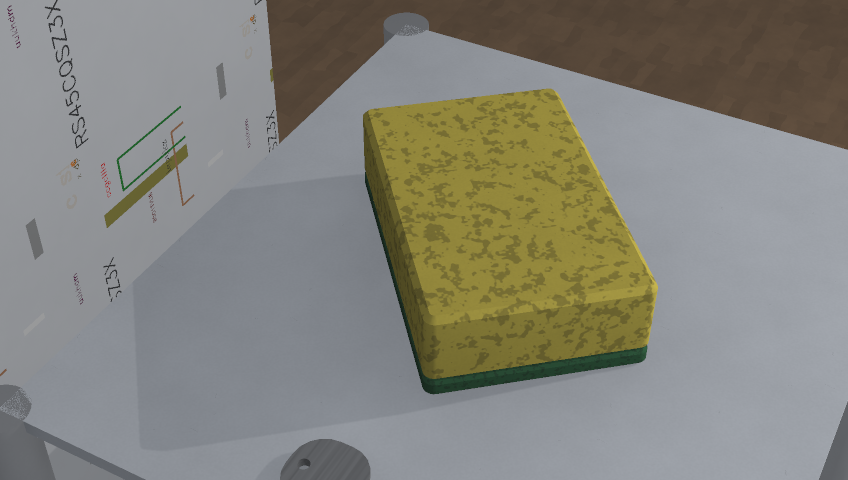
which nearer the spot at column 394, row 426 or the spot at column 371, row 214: The spot at column 394, row 426
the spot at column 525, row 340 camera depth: 0.37 meters
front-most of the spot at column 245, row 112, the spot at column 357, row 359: The spot at column 357, row 359
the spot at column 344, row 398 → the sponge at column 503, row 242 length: 0.07 meters
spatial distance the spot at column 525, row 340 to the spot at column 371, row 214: 0.10 meters
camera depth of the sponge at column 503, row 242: 0.39 meters
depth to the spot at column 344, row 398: 0.38 meters
